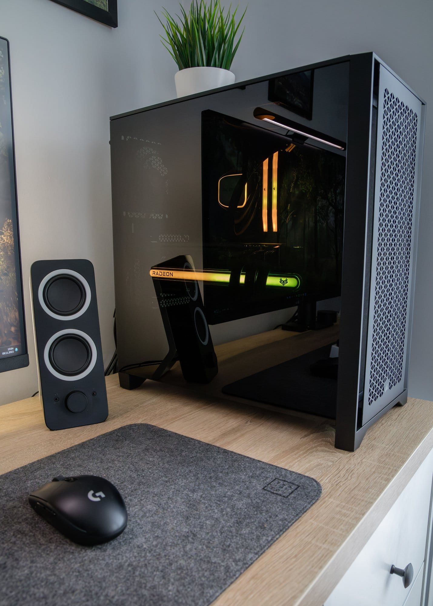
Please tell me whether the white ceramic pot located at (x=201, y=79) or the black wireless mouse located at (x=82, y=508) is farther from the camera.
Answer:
Between the white ceramic pot located at (x=201, y=79) and the black wireless mouse located at (x=82, y=508), the greater distance from the camera belongs to the white ceramic pot.
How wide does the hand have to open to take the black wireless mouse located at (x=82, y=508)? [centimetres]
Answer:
Width-wise, the black wireless mouse located at (x=82, y=508) comes in at 6.4 cm.
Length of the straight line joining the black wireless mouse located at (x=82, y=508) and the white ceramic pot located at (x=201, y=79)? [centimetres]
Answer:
The real-world distance between the black wireless mouse located at (x=82, y=508) and the white ceramic pot located at (x=201, y=79) is approximately 65.3 cm.
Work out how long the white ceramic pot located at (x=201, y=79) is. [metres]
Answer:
End to end, the white ceramic pot located at (x=201, y=79) spans about 0.094 m.
